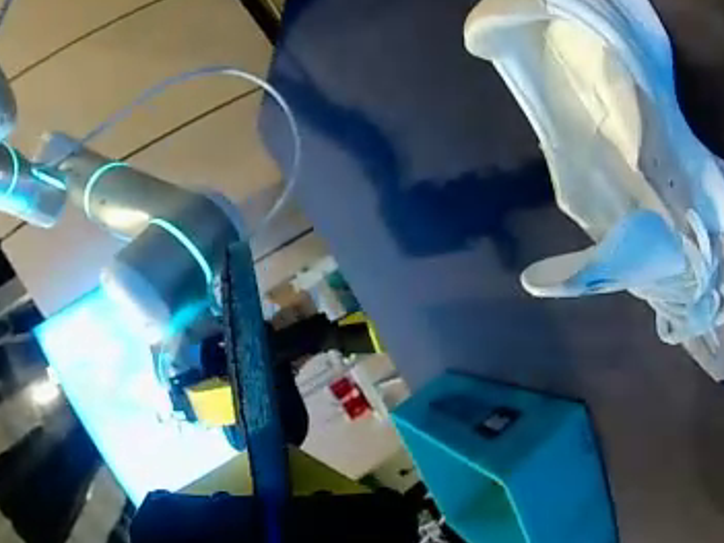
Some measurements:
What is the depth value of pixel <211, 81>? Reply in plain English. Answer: The camera sees pixel <211, 81> at a depth of 205.9 cm.
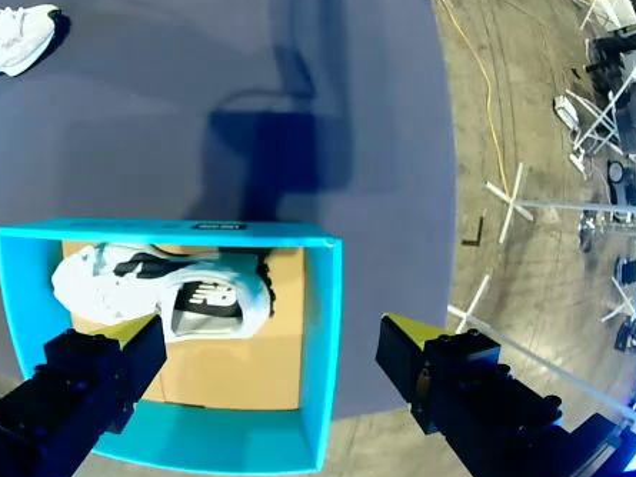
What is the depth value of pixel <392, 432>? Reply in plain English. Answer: The camera sees pixel <392, 432> at a depth of 151.3 cm.
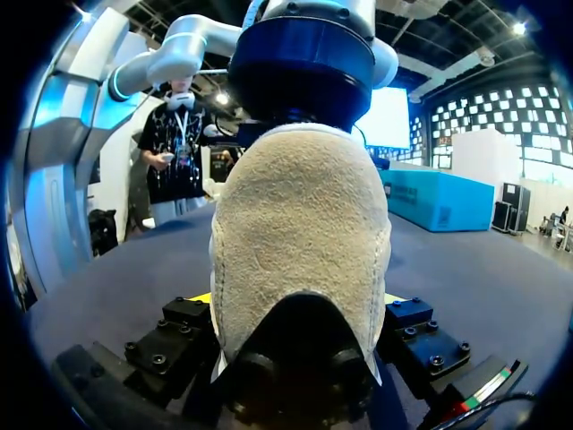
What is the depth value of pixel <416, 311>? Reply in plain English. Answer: The camera sees pixel <416, 311> at a depth of 7.0 cm.
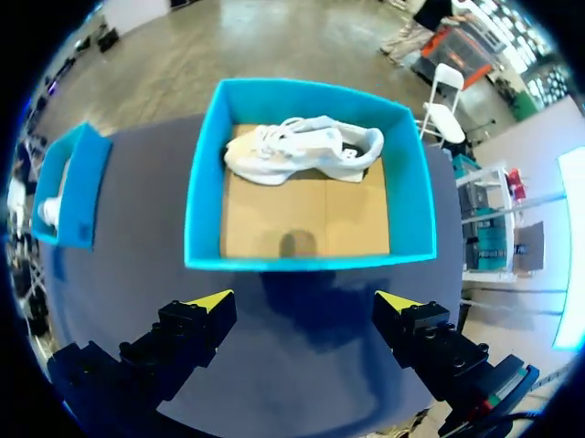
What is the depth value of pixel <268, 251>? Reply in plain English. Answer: The camera sees pixel <268, 251> at a depth of 35.0 cm.
